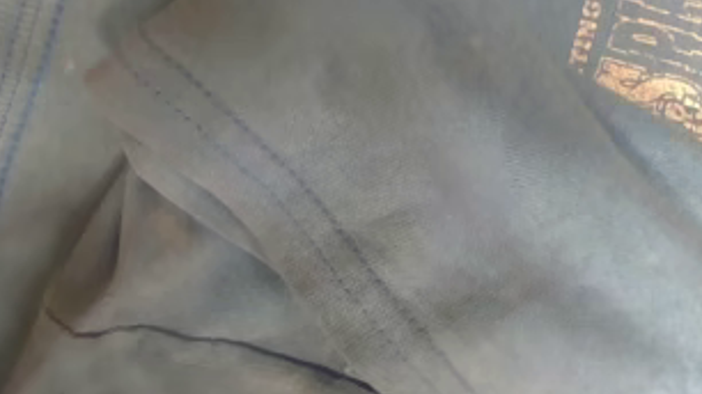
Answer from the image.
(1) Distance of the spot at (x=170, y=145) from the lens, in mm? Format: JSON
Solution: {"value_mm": 160}
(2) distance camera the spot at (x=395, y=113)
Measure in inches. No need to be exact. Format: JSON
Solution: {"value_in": 7}
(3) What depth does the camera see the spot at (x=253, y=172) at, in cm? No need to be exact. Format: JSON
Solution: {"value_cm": 16}
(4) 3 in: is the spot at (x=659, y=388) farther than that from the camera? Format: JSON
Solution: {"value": true}
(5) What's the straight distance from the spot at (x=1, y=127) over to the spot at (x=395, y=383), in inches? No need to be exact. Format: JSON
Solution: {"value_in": 4}
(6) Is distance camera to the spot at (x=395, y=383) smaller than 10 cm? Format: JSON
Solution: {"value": false}
